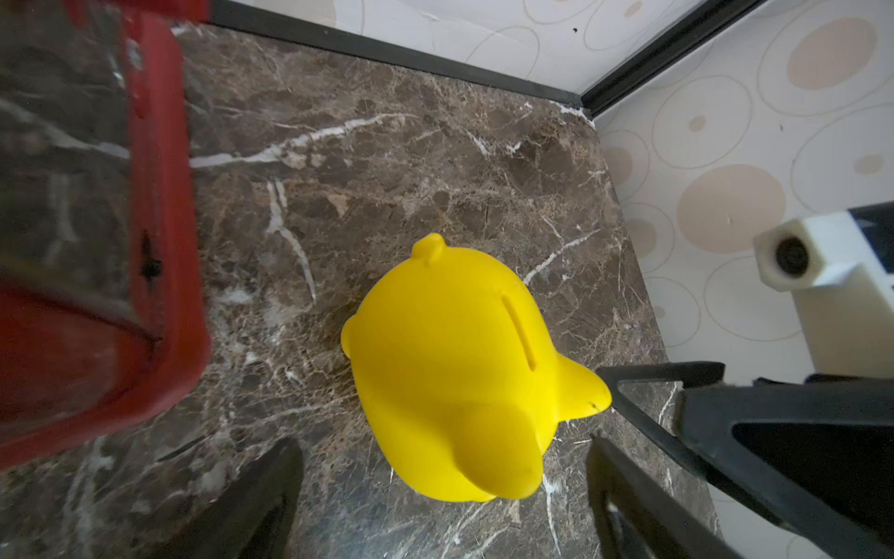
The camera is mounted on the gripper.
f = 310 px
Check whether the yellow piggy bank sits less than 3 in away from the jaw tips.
yes
